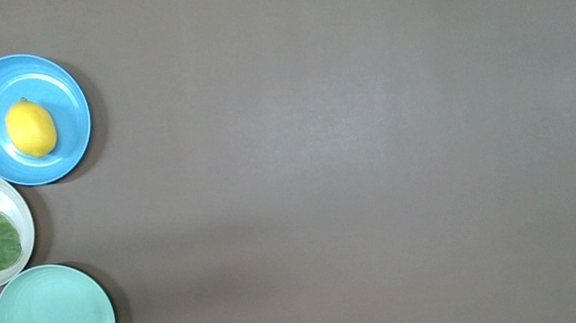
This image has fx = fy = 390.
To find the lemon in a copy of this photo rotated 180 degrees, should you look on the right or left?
right
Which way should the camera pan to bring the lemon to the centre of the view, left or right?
left
